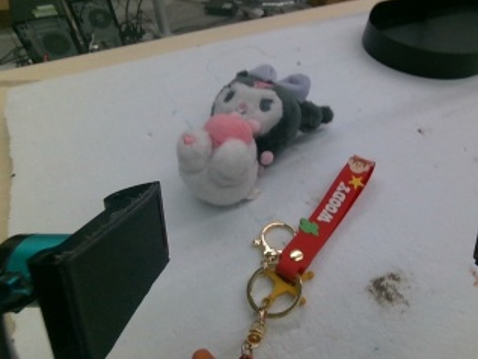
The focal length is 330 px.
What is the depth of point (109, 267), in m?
0.066
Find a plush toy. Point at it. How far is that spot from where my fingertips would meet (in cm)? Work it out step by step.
Where the fingertips would meet: at (316, 199), depth ~ 11.4 cm
Plush toy: at (243, 139), depth ~ 19.6 cm
Forward = object depth - fingertip depth = 19.6 - 11.4 = 8.2 cm
Right of the fingertips ~ -3.6 cm
Down from the fingertips ~ -3.0 cm
Distance = sqrt(forward**2 + right**2 + down**2) = sqrt(8.2**2 + (-3.6)**2 + (-3.0)**2) = 9.4 cm
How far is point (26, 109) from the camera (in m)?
0.286
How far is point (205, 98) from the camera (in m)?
0.309
